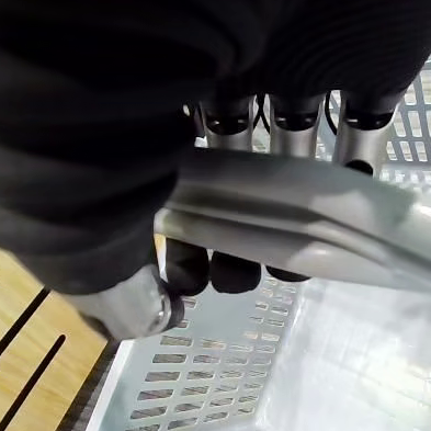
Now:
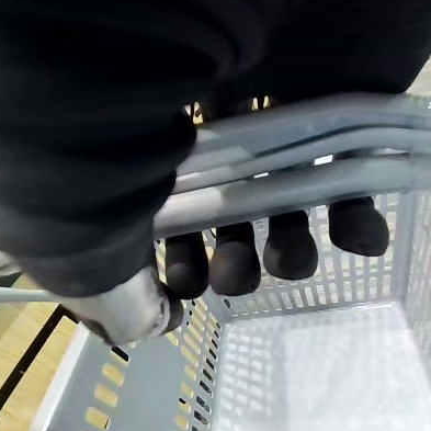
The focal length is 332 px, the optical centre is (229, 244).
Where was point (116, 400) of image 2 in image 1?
hidden
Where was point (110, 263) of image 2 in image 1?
on the gripper
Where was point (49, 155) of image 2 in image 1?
on the gripper
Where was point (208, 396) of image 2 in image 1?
hidden
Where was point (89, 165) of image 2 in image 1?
on the gripper
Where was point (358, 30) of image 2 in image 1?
on the gripper
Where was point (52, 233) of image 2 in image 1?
on the gripper
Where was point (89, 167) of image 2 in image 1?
on the gripper
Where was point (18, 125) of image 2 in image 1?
on the gripper
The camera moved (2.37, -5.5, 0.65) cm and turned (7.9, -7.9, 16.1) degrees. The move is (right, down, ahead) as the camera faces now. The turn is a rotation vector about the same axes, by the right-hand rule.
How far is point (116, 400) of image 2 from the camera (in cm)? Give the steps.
In image 1: hidden, so can't triangulate
Depth by eye ≈ 24.0 cm
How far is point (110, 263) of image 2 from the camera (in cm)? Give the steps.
In image 1: it moves with the camera, so can't triangulate
Depth by eye ≈ 7.3 cm
